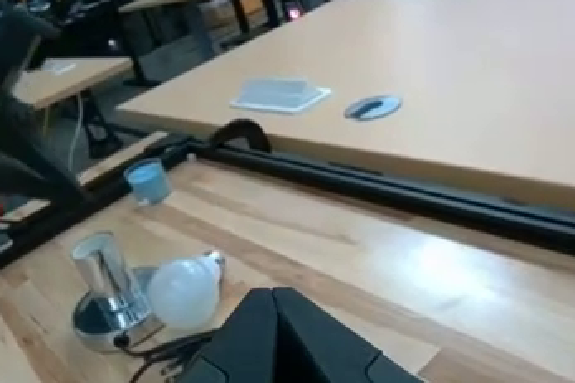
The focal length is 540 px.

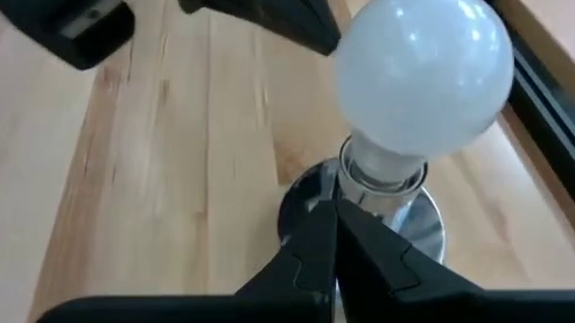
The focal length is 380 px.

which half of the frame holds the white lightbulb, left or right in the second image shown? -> right
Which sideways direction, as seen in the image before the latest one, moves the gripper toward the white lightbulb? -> left
